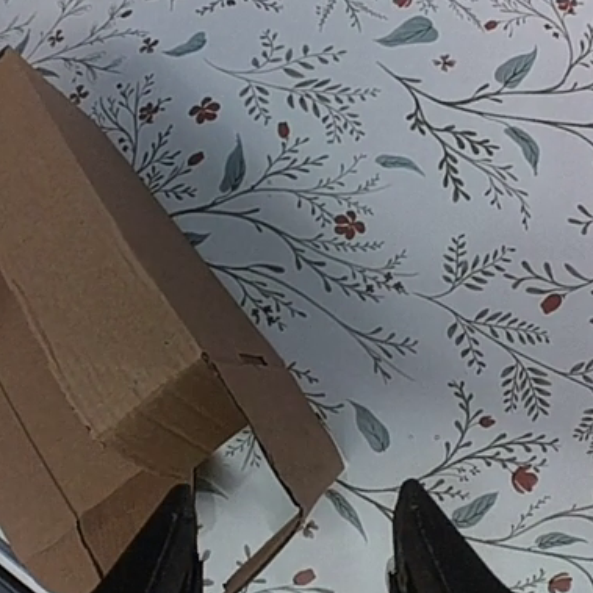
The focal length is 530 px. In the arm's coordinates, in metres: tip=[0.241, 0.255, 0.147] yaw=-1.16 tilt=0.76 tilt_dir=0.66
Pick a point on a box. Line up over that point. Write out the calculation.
Box: at (91, 360)
Where the gripper would land: (365, 439)
Error right in the picture: about -0.076 m
Error up in the picture: about 0.032 m
Picture right, in the arm's axes = (cos(yaw), sin(yaw)) = (cos(-1.16), sin(-1.16)) = (0.399, -0.917)
Picture up, in the arm's axes = (-sin(yaw), cos(yaw)) = (0.917, 0.399)
Move = error right * picture right + error up * picture up = -0.076 * (0.399, -0.917) + 0.032 * (0.917, 0.399) = (-0.001, 0.082) m
Goal = tip + move = (0.241, 0.255) + (-0.001, 0.082) = (0.240, 0.337) m
Distance to move = sqrt((-0.001)^2 + 0.082^2) = 0.082 m
Lined up before the move (within 0.02 m)? 0.082 >= 0.02, so no
